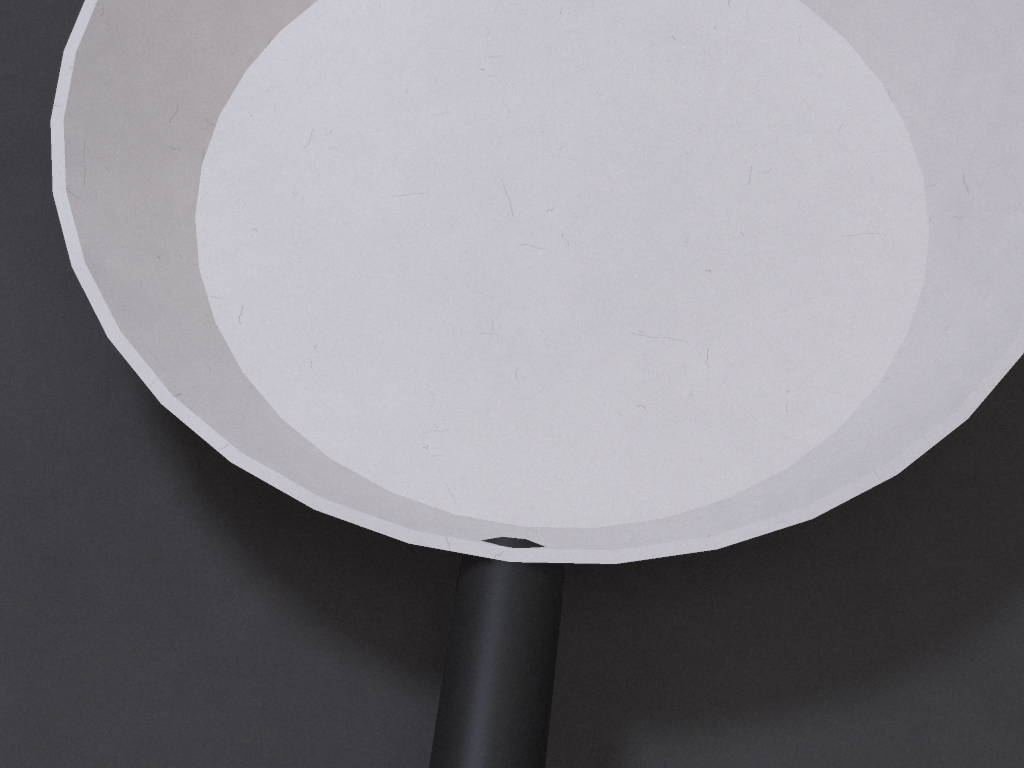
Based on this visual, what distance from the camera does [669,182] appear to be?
1.468 ft

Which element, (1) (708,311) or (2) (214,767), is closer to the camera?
(2) (214,767)

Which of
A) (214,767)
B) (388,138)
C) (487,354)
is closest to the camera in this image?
(214,767)

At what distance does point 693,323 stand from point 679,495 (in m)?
0.047

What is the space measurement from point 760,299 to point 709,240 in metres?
0.021

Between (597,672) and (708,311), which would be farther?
(708,311)

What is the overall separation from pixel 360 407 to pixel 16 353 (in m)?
0.087

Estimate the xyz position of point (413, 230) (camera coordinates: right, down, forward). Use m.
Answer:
(-0.025, -0.039, 0.440)

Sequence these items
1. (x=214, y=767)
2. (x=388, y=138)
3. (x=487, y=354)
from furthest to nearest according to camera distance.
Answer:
(x=388, y=138) > (x=487, y=354) > (x=214, y=767)

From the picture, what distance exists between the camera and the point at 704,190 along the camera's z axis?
0.446 meters

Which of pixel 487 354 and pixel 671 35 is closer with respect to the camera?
pixel 487 354

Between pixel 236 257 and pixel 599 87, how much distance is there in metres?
0.107

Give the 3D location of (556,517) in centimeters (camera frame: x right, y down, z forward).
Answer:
(1.0, 3.1, 40.1)

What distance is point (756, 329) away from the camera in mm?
426

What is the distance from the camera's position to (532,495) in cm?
40.3

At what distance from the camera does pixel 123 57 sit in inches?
16.90

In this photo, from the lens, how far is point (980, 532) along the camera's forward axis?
0.403 metres

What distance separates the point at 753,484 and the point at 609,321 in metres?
0.055

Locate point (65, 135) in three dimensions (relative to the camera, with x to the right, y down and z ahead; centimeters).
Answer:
(-10.3, -5.7, 40.4)

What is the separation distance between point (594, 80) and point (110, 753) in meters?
0.212

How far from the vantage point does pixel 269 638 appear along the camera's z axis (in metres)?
0.390

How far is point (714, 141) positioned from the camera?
454 millimetres

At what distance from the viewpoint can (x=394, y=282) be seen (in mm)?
432
